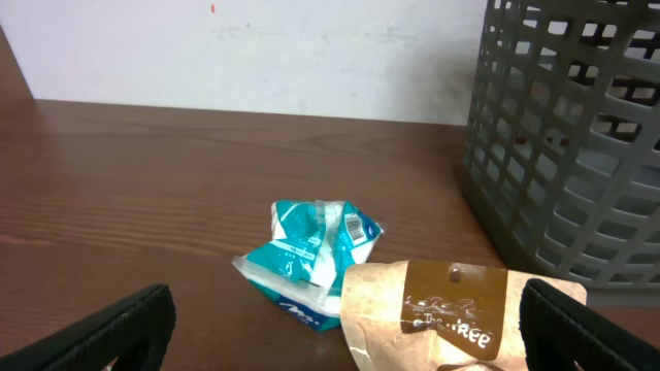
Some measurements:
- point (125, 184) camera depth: 41.0 centimetres
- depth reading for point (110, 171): 43.3 centimetres
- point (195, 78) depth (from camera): 59.1 centimetres
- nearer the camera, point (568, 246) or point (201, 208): Point (568, 246)
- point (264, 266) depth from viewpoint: 23.7 centimetres
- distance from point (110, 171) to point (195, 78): 23.8 centimetres
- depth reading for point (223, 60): 57.1 centimetres
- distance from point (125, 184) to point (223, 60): 27.6 centimetres
